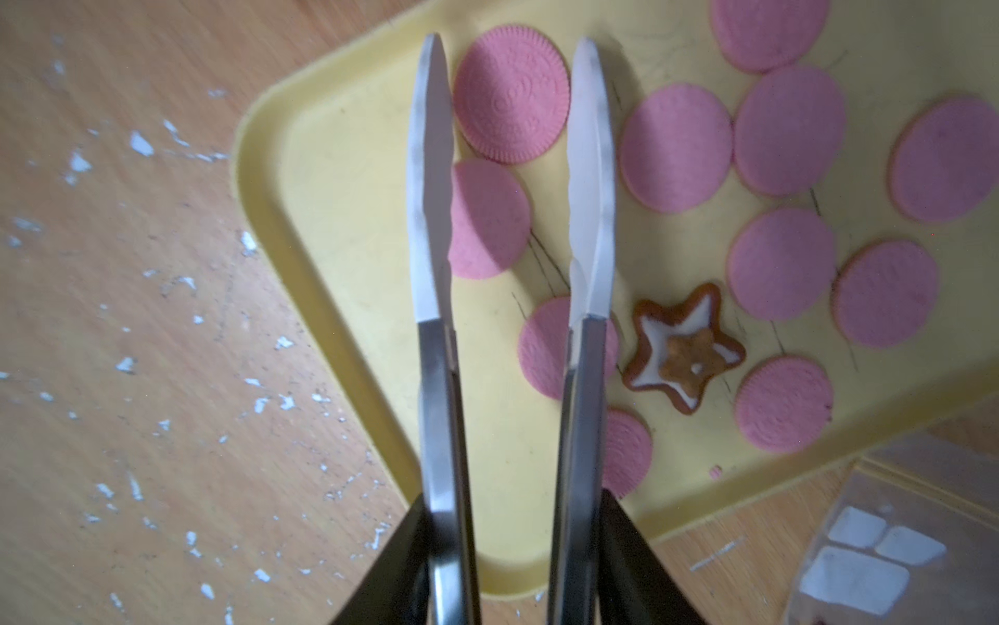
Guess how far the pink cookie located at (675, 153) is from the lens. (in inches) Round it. around 5 in
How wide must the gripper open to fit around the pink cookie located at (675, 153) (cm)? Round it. around 4 cm
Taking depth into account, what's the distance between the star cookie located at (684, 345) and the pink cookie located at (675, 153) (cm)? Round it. around 7 cm
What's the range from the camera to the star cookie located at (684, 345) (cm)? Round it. around 13 cm
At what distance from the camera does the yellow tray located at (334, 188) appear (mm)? around 136 mm
